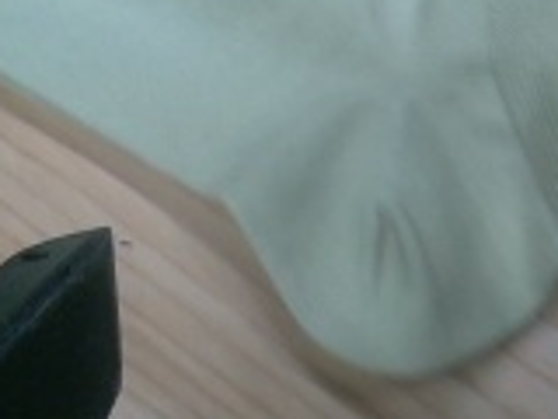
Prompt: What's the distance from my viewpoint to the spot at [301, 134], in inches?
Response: 6.0 inches.

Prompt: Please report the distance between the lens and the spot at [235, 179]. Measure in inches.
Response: 5.8 inches.

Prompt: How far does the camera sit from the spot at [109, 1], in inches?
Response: 7.2 inches.

